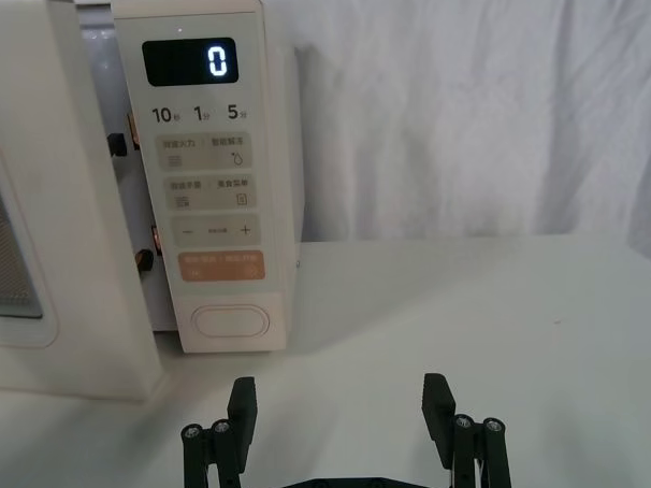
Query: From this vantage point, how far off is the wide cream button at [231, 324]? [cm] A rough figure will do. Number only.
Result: 31
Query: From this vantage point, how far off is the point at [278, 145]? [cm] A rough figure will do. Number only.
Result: 27
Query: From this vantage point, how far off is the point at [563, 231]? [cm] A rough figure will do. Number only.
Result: 61
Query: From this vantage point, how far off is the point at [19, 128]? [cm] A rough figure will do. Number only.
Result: 20
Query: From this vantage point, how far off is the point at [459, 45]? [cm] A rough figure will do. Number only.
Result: 52
